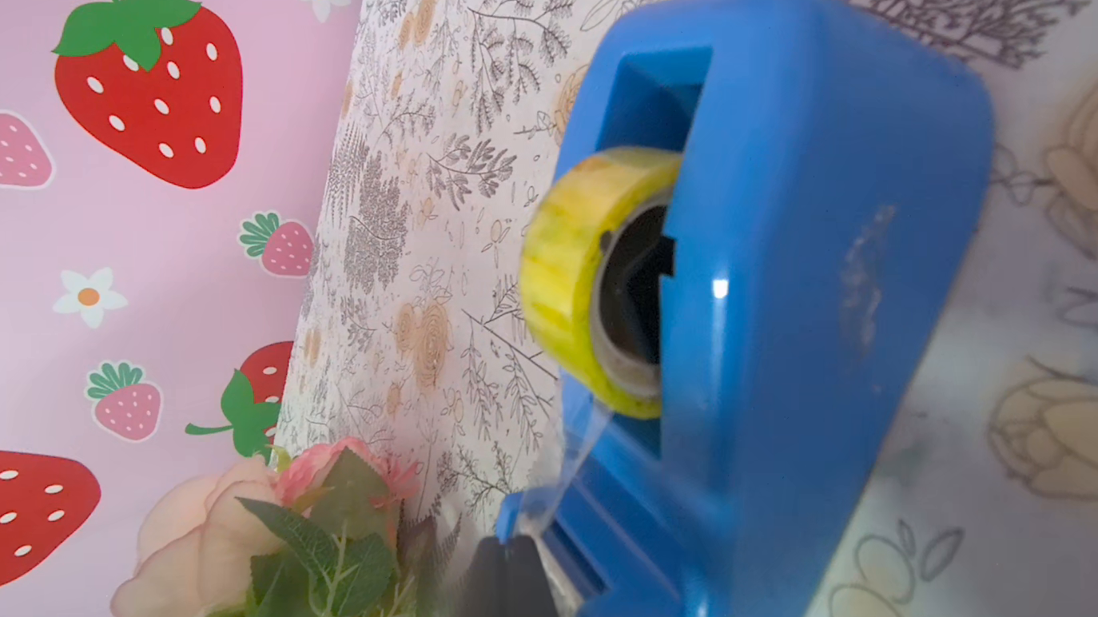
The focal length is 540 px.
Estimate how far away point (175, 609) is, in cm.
21.3
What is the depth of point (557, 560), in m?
0.105
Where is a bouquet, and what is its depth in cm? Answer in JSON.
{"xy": [286, 577], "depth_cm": 21.2}
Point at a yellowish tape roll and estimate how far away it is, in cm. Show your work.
Position in the image: (622, 181)
Endpoints: (586, 386), (605, 151)
Apparent size = sqrt((605 - 586)**2 + (386 - 151)**2) = 236 px
True size ~ 3.8 cm
Depth = focal length * true size / apparent size = 540 * 3.8 / 236 = 8.7 cm
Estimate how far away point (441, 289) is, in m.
0.281
